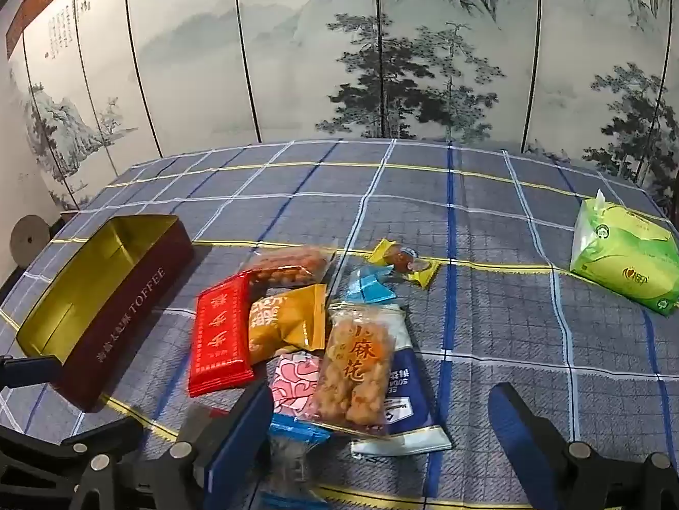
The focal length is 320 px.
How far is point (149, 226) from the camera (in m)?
0.326
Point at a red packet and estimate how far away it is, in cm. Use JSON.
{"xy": [220, 359], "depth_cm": 21.4}
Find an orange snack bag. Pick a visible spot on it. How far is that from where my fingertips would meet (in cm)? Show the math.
Where the fingertips would meet: at (381, 383), depth ≈ 12.9 cm
Orange snack bag: at (292, 318), depth ≈ 22.5 cm
Ahead = object depth − fingertip depth = 22.5 − 12.9 = 9.6 cm
Right of the fingertips ≈ -6.4 cm
Down from the fingertips ≈ -2.1 cm
Straight-line distance = √(ahead² + right² + down²) = √(9.6² + (-6.4)² + (-2.1)²) = 11.7 cm
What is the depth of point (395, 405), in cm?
18.9
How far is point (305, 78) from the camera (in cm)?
85.3
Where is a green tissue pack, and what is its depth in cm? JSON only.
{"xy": [620, 250], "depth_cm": 24.3}
